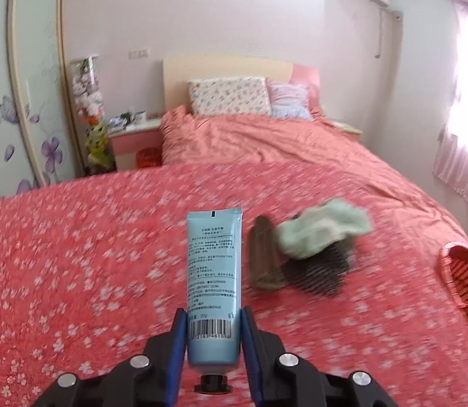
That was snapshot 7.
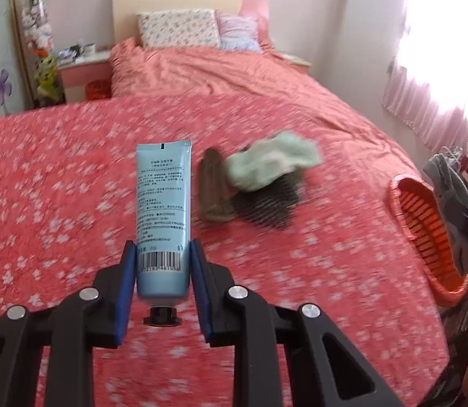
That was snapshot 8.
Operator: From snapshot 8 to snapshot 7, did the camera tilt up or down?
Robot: up
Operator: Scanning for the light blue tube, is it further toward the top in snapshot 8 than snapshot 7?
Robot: yes
